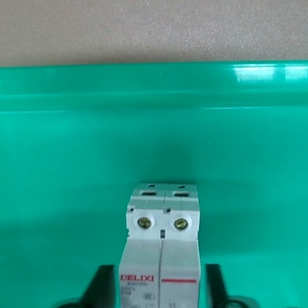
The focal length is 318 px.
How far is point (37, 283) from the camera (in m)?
0.21
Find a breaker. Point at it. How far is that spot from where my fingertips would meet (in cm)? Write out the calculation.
Where the fingertips would meet: at (158, 280), depth ≈ 16.4 cm
Breaker: at (160, 255), depth ≈ 14.5 cm
Forward = object depth - fingertip depth = 14.5 - 16.4 = -1.9 cm
Right of the fingertips ≈ 0.2 cm
Down from the fingertips ≈ -1.8 cm
Straight-line distance = sqrt(forward^2 + right^2 + down^2) = sqrt((-1.9)^2 + 0.2^2 + (-1.8)^2) = 2.6 cm
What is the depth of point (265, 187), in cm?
19.1
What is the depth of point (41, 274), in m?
0.21
